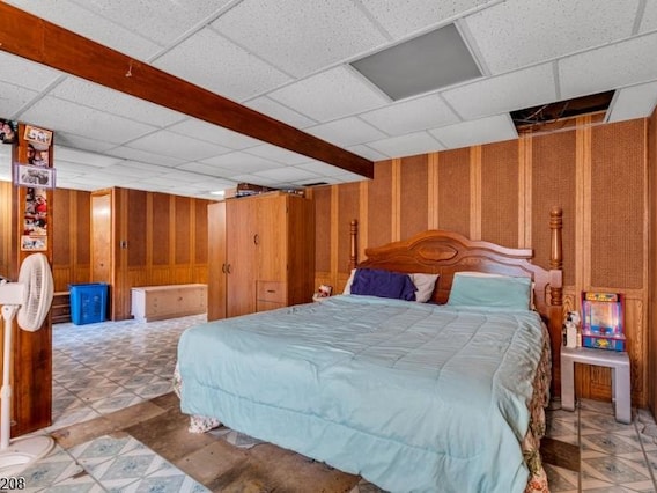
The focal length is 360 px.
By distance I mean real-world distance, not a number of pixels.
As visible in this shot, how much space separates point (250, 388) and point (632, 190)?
11.3 ft

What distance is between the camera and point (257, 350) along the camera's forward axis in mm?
2172

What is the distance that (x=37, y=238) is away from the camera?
8.62ft

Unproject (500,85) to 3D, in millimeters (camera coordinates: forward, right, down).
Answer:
(2410, 1167, -1095)

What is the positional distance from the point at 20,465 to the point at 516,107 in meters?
4.11

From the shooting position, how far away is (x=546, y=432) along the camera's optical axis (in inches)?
99.1

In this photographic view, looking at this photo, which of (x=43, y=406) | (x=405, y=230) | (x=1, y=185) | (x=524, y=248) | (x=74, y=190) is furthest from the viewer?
(x=74, y=190)

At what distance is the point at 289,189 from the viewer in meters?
5.74

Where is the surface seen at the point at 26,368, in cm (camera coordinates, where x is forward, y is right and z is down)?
(258, -215, 87)

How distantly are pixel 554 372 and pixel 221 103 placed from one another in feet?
11.9

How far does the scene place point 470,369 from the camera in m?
1.71

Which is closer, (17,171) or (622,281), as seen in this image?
(17,171)

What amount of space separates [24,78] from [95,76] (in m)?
0.42

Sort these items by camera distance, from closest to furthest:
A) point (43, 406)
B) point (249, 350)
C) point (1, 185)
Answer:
point (249, 350)
point (43, 406)
point (1, 185)

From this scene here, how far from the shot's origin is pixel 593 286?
3.19 meters

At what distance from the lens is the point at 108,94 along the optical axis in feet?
7.44

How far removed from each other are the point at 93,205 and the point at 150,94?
551 cm

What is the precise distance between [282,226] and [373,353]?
304 cm

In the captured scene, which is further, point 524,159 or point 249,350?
point 524,159

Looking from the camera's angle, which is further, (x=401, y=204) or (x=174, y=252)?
(x=174, y=252)

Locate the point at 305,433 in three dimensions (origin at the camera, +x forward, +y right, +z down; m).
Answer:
(1.93, -0.12, 1.01)

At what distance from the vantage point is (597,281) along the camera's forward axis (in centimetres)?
317

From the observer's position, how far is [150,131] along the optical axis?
9.92 ft
